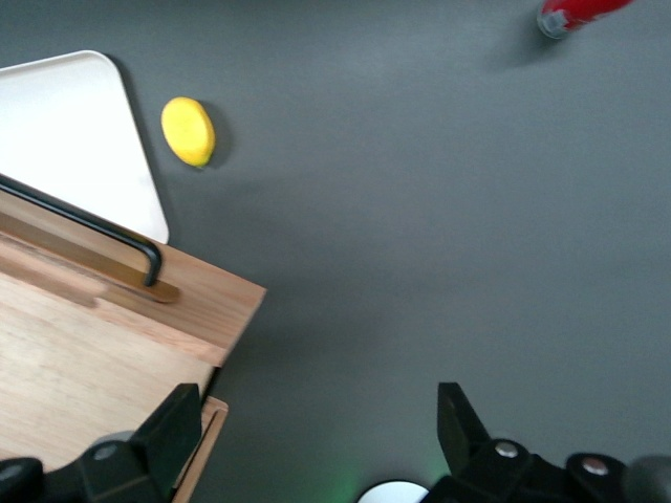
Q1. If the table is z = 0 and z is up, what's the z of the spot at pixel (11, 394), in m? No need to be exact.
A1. About 0.21 m.

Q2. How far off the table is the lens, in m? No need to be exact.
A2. About 0.55 m.

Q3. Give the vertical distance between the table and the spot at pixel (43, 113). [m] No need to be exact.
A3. About 0.00 m.

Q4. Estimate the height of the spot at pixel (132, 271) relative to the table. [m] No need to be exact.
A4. About 0.26 m.

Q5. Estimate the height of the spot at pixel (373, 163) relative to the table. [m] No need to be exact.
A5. About 0.00 m.

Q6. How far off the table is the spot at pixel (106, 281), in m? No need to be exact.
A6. About 0.28 m.

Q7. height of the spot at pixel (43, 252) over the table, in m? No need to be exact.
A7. About 0.28 m.

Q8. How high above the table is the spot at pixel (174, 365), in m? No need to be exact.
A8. About 0.21 m.

